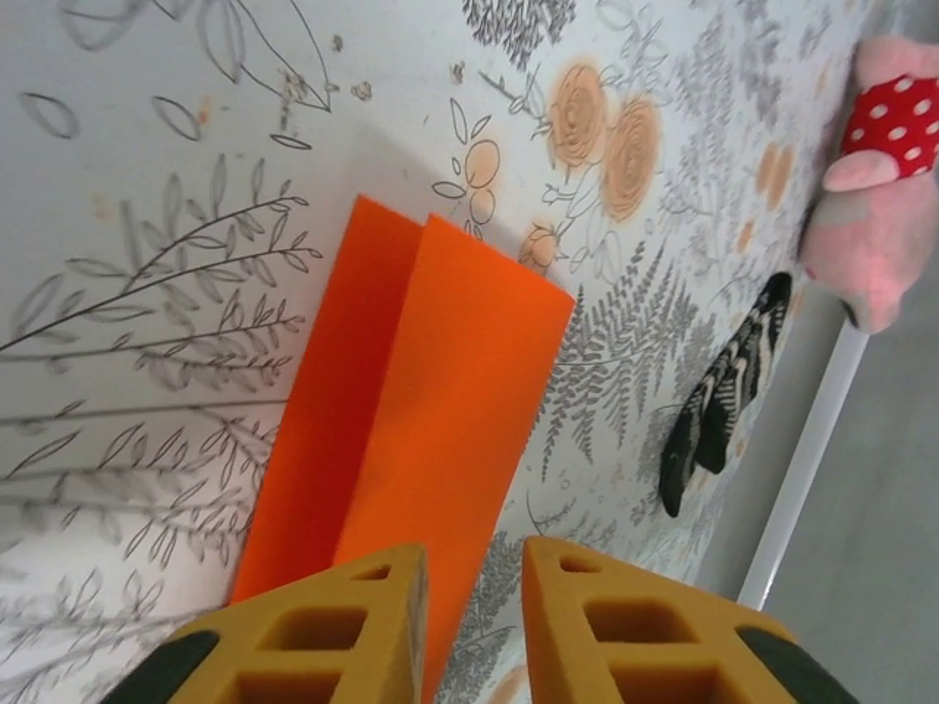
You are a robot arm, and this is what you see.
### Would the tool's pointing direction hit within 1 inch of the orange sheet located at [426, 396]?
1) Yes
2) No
1)

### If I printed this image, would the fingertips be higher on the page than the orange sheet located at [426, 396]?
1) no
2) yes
1)

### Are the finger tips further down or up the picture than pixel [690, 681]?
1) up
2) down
1)

